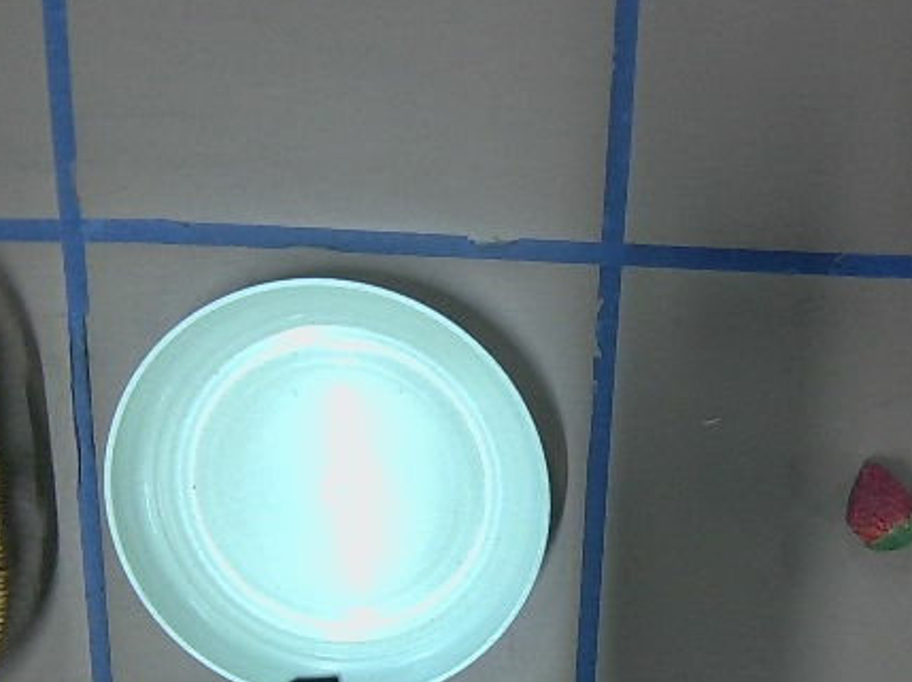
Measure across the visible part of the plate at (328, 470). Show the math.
Physical span ~ 19.9 cm
Edges: (105, 462), (550, 517)
Apparent span = sqrt((550 - 105)**2 + (517 - 462)**2) = 448 px
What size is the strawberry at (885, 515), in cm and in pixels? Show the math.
Physical span ~ 3.5 cm
Edges: (855, 485), (910, 540)
Apparent span = sqrt((910 - 855)**2 + (540 - 485)**2) = 78 px
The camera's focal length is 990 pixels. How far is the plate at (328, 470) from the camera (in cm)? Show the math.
Depth = focal length * physical span / apparent span = 990 * 19.9 / 448 = 44.0 cm
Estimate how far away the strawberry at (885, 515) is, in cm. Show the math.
Depth = focal length * physical span / apparent span = 990 * 3.5 / 78 = 44.4 cm
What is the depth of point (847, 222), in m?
0.432
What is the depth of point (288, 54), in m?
0.417
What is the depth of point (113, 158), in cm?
42.8
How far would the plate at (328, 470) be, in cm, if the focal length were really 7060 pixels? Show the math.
Depth = focal length * physical span / apparent span = 7060 * 19.9 / 448 = 313.6 cm
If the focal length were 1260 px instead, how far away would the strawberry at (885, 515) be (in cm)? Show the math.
Depth = focal length * physical span / apparent span = 1260 * 3.5 / 78 = 56.5 cm
